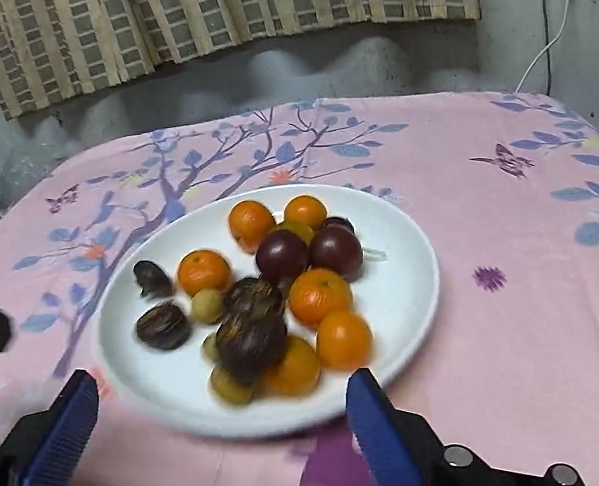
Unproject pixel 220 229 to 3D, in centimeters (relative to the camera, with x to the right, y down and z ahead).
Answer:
(-7.5, -1.3, 37.9)

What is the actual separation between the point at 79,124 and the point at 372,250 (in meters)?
1.180

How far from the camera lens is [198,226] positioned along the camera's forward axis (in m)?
0.377

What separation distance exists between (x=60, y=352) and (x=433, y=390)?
0.973 feet

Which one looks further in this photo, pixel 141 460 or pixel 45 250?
pixel 45 250

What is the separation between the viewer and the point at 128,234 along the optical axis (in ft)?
1.401

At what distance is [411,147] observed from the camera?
0.472 m

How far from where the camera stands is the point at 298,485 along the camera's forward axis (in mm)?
190

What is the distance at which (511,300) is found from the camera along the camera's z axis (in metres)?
0.262

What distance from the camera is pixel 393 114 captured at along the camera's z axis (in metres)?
0.549

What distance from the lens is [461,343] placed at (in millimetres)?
245

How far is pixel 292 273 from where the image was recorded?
28.1 centimetres

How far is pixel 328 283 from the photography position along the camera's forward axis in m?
0.263

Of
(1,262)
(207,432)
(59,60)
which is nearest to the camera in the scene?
(207,432)

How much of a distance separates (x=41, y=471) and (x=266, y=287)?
0.224 m

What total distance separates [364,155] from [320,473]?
36.8 cm

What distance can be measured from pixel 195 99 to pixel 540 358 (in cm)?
106.3

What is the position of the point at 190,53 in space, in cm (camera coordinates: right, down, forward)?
(-23.3, -44.3, 84.2)

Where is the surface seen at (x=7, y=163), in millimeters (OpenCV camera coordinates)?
(-917, -277, 1037)

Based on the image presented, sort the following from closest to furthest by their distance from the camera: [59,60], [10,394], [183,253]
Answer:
[10,394] < [183,253] < [59,60]

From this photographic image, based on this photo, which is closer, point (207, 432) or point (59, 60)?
point (207, 432)

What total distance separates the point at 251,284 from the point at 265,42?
2.832ft

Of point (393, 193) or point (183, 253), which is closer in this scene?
point (183, 253)
